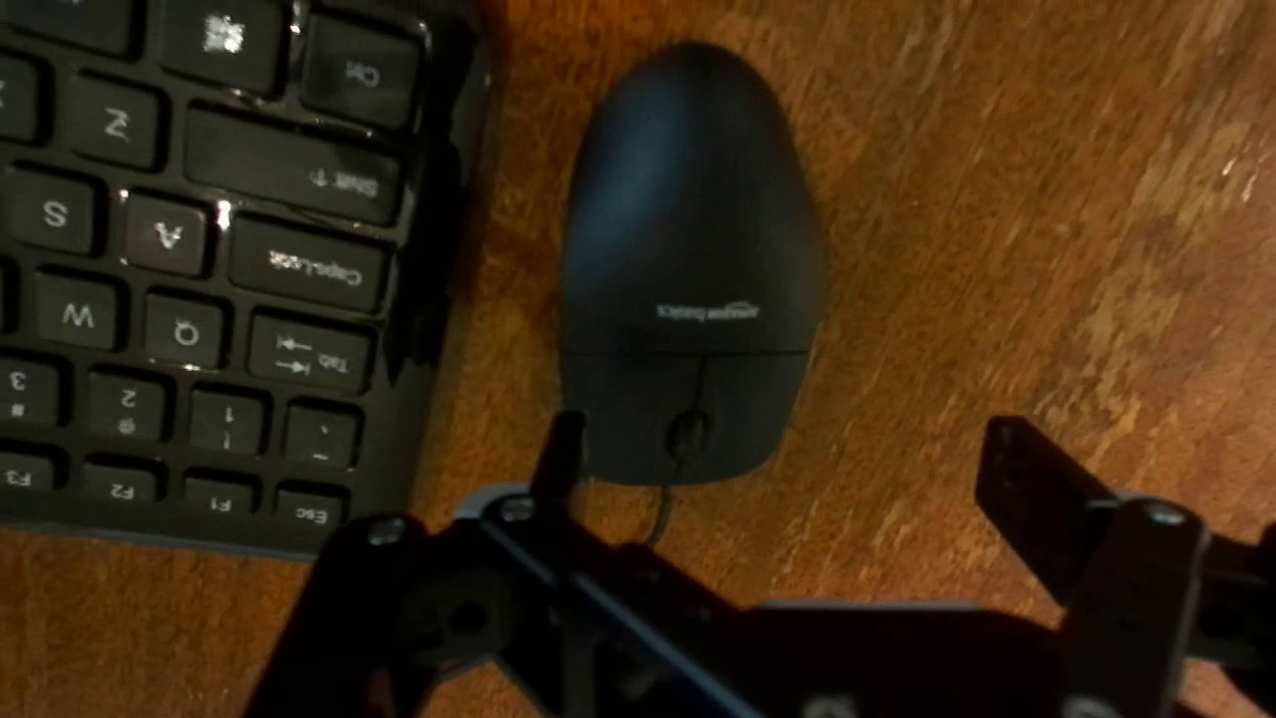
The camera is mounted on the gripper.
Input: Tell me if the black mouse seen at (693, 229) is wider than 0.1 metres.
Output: no
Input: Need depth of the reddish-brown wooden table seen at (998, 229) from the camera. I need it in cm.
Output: 19.4
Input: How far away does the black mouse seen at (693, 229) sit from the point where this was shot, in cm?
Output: 14.9
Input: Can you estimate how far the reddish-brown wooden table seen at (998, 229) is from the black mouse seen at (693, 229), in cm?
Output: 9.6
